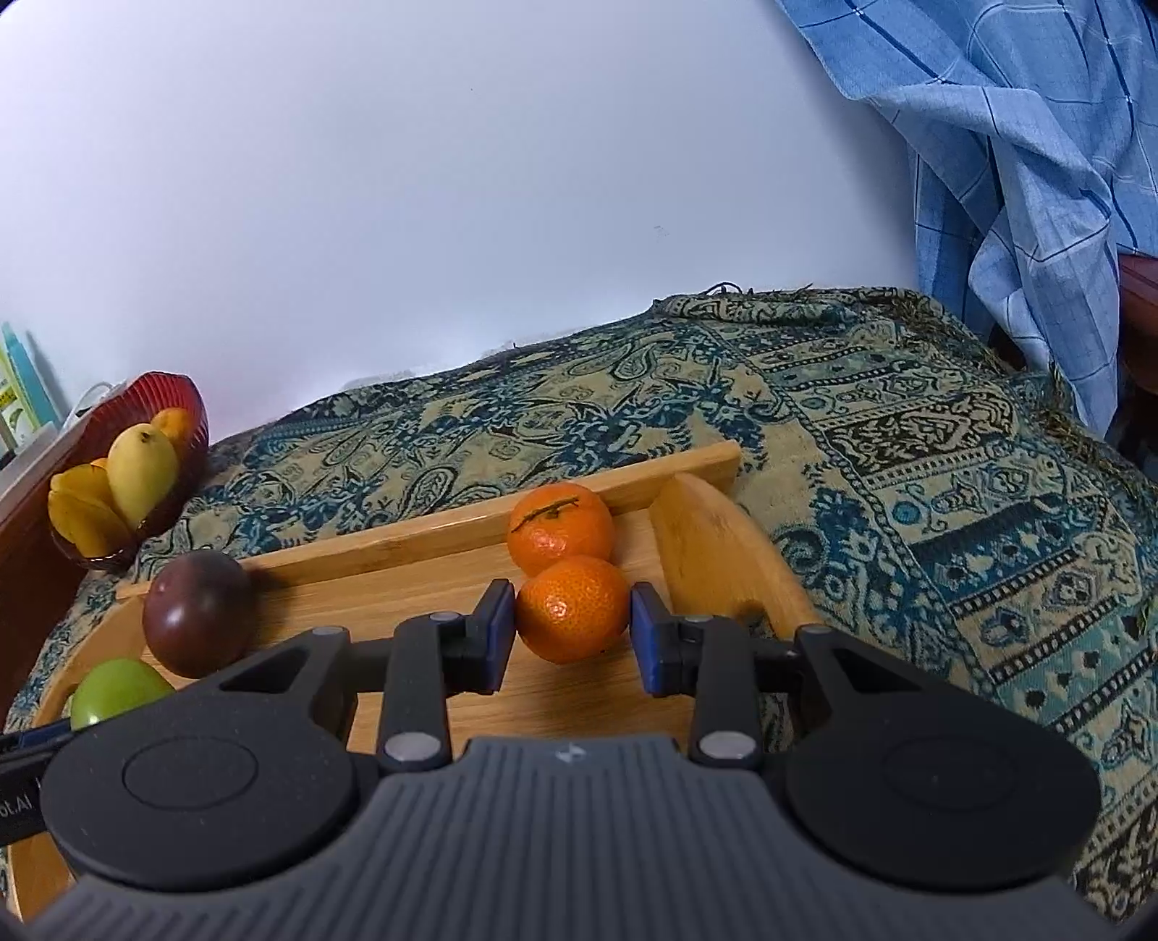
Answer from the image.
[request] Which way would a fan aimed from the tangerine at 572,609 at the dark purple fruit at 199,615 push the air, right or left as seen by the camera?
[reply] left
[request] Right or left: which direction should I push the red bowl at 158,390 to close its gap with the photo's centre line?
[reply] right
